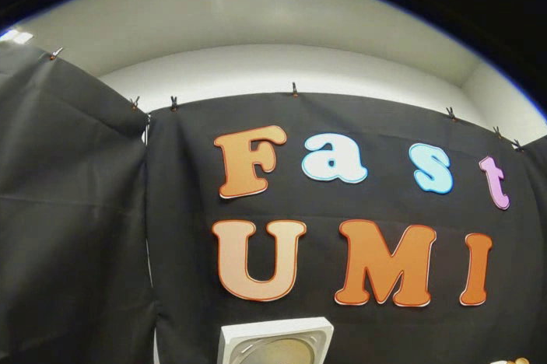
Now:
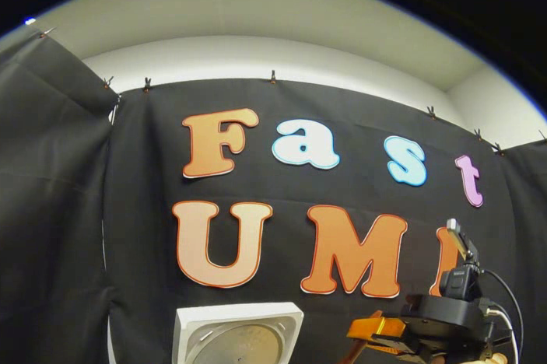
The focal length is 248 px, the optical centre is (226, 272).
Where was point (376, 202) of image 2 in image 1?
[405, 213]
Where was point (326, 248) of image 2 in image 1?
[358, 261]
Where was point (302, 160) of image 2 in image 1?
[331, 175]
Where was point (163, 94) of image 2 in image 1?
[191, 112]
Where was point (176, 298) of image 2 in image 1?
[219, 312]
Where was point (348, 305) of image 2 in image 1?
[380, 315]
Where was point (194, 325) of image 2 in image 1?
[236, 340]
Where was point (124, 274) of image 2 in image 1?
[169, 289]
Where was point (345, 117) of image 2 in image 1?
[368, 127]
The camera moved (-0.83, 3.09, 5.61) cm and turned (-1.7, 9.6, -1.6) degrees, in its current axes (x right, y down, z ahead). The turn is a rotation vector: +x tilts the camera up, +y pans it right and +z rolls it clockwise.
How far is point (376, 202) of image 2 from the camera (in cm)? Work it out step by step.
Same point in image 1: (405, 213)
Lens distortion: too large to triangulate
Estimated depth ≈ 66.7 cm
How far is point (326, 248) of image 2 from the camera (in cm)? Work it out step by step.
Same point in image 1: (358, 261)
Lens distortion: too large to triangulate
Estimated depth ≈ 70.2 cm
